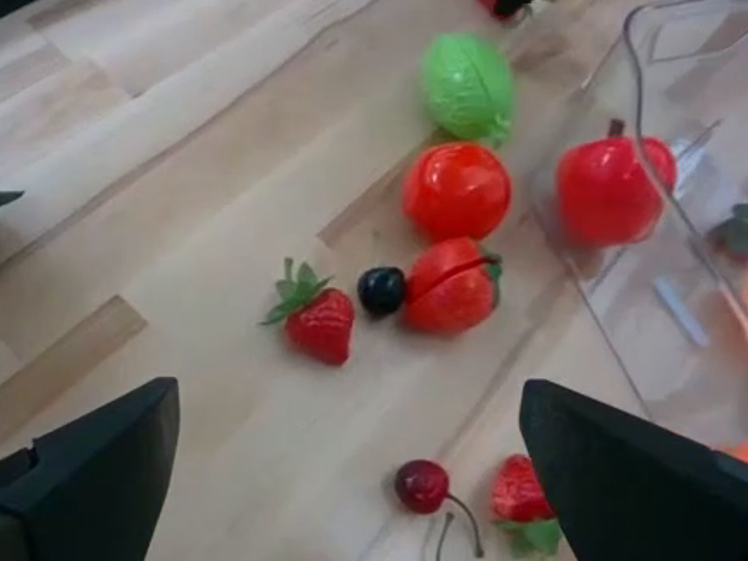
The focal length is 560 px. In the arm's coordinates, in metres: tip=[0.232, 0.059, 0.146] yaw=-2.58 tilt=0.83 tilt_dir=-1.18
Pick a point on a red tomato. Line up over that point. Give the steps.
Red tomato: at (454, 188)
Going straight down, the gripper lands at: (263, 502)
Offset right in the image ≈ 0.085 m
Offset up in the image ≈ 0.143 m
Image right, in the arm's axes = (cos(yaw), sin(yaw)) = (cos(-2.58), sin(-2.58)) = (-0.846, -0.533)
Image up, in the arm's axes = (-sin(yaw), cos(yaw)) = (0.533, -0.846)
Move = offset right × image right + offset up × image up = 0.085 × (-0.846, -0.533) + 0.143 × (0.533, -0.846) = (0.004, -0.166) m
Goal = tip + move = (0.232, 0.059) + (0.004, -0.166) = (0.236, -0.107) m
Length of the move = √(0.004² + (-0.166)²) = 0.166 m
Lined up already (within 0.02 m)? 0.166 ≥ 0.02, so no
